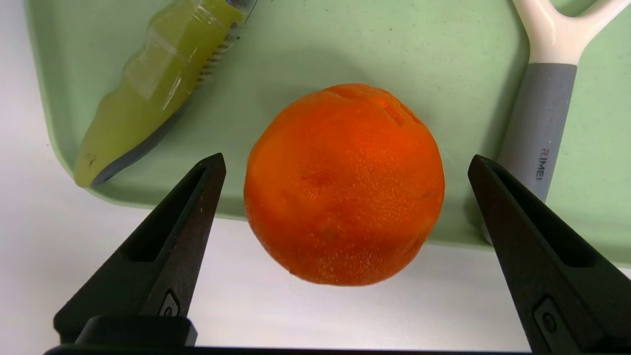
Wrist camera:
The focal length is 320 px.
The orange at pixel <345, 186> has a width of 2.5 inches.
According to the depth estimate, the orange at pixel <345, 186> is 3.7 inches from the camera.
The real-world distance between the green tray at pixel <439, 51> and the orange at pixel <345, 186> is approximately 3.6 inches.
